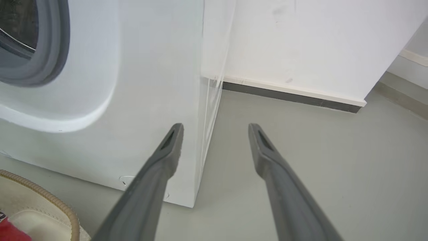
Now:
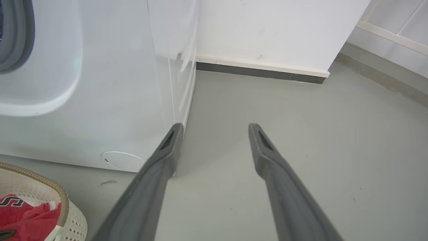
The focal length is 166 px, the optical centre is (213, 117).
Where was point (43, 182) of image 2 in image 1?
[56, 203]
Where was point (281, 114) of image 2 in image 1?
[313, 145]
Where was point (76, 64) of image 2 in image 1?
[109, 83]
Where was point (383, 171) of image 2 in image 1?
out of view
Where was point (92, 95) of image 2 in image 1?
[122, 117]
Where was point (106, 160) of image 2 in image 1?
[124, 182]
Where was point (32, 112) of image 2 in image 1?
[56, 126]
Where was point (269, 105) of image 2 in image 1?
[298, 133]
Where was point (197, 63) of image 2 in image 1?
[223, 83]
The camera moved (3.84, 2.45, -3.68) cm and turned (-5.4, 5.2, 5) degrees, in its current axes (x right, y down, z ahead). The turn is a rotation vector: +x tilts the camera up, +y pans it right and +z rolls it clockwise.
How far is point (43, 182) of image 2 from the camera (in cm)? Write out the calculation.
Same point in image 1: (56, 203)
Lens distortion: too large to triangulate
Depth ≈ 29.4 cm
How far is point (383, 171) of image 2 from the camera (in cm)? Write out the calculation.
Same point in image 1: out of view, so can't triangulate
Depth ≈ 54.0 cm
